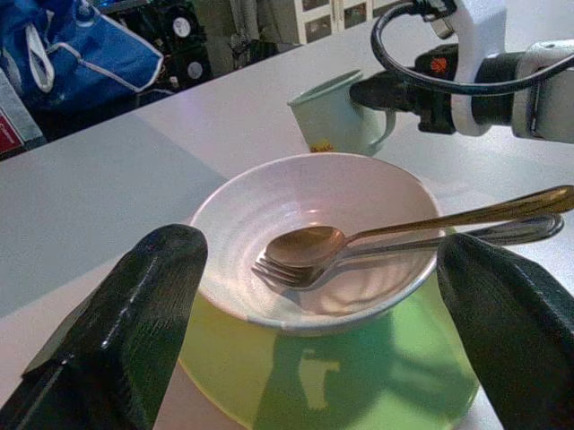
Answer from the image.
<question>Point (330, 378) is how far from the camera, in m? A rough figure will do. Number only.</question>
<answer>0.20</answer>
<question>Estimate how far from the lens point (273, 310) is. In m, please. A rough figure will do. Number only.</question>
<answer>0.23</answer>
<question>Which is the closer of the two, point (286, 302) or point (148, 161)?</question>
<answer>point (286, 302)</answer>
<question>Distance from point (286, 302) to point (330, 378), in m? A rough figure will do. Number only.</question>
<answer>0.06</answer>
